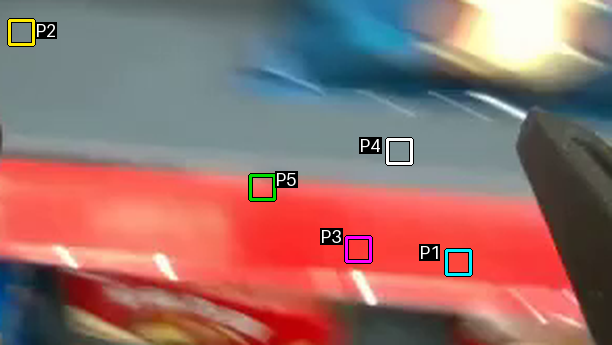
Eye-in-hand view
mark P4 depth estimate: 11.7 in.
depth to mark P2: 13.0 in.
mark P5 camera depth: 11.0 in.
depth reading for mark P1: 11.9 in.
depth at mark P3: 11.6 in.
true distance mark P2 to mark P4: 7.7 in.
